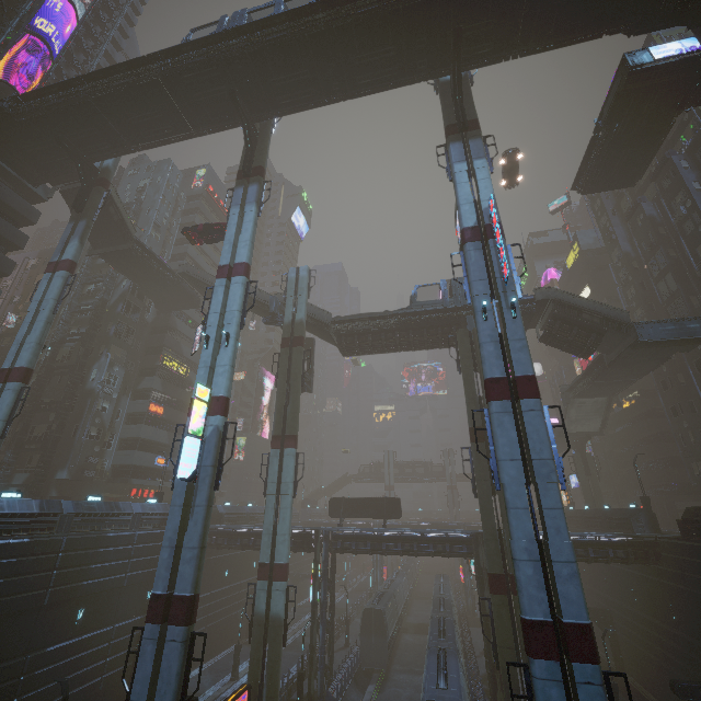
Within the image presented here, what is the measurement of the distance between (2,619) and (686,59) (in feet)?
174

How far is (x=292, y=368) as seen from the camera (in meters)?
31.0

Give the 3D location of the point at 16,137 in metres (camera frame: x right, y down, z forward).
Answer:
(-27.34, -17.47, 28.73)

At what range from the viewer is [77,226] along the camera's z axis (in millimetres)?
28906

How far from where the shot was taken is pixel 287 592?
24234 millimetres

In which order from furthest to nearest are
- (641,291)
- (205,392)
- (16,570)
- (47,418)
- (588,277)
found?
1. (588,277)
2. (641,291)
3. (47,418)
4. (16,570)
5. (205,392)

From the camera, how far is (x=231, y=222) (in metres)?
24.6

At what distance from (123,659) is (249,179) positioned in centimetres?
3688

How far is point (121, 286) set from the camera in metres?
42.9

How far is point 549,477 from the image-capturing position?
1393 cm

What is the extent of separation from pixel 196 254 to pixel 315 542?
4422 centimetres

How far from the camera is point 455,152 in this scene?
2234 cm

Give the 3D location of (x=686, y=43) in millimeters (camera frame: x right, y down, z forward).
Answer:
(21880, -20024, 22844)

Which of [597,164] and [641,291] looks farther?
[641,291]

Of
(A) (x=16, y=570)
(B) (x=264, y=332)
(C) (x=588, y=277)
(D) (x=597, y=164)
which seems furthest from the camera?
(B) (x=264, y=332)

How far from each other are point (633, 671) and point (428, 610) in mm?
31541

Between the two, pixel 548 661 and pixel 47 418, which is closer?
pixel 548 661

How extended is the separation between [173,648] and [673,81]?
4359cm

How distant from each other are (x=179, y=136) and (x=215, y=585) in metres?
42.9

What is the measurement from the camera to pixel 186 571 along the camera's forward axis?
51.4ft

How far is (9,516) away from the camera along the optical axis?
20188mm

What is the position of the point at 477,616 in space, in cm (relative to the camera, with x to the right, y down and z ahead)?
(1828, 3839, 5066)

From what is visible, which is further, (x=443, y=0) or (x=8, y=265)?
(x=8, y=265)
